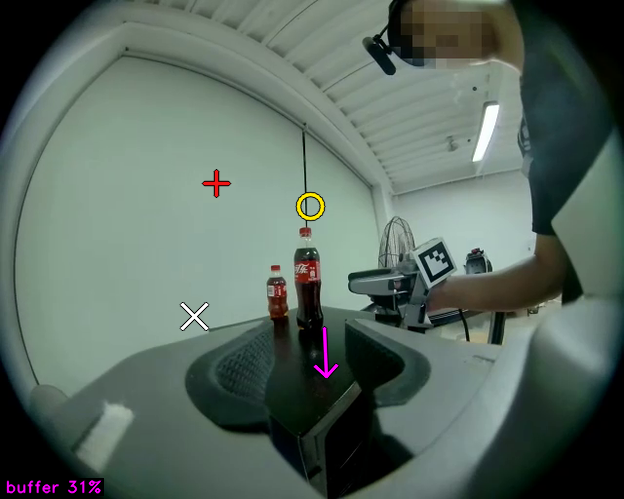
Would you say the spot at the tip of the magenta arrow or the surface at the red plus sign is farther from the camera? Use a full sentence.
Comparing how far the spot at the tip of the magenta arrow and the surface at the red plus sign are from the camera, the farther is the surface at the red plus sign.
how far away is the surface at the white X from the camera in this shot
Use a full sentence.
The surface at the white X appears at a camera distance of 51.5 cm.
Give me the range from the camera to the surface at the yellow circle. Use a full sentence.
The picture puts the surface at the yellow circle at a depth of 117.4 cm.
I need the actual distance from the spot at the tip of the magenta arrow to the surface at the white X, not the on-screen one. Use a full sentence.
The segment joining the spot at the tip of the magenta arrow and the surface at the white X has a length of 66.5 cm.
